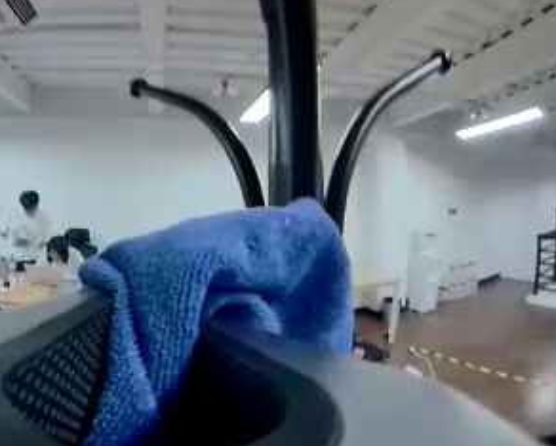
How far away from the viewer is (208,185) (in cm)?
326.5

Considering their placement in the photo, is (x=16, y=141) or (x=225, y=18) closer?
(x=225, y=18)

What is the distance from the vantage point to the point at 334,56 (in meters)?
2.435

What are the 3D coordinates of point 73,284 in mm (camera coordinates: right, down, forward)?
(-1647, 624, 2048)

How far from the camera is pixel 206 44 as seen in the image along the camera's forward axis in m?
2.102

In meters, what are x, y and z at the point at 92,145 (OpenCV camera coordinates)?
(-2.029, -0.818, 2.664)

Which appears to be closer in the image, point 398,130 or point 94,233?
point 94,233

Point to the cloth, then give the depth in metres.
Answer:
[225, 271], 0.099 metres

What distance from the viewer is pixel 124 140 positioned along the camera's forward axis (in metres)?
2.816

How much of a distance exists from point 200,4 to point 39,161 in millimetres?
2524

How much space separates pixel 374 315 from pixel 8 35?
5201 mm

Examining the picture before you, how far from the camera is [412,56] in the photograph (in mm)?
2713

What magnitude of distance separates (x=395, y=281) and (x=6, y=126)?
474.8 centimetres

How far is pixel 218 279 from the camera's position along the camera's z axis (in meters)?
0.098

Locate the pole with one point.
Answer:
(288,35)

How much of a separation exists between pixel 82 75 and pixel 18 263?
2.105 metres

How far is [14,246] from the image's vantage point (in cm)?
207.1

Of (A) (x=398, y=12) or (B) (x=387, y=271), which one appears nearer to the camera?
(A) (x=398, y=12)

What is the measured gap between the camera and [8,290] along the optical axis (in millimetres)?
1565
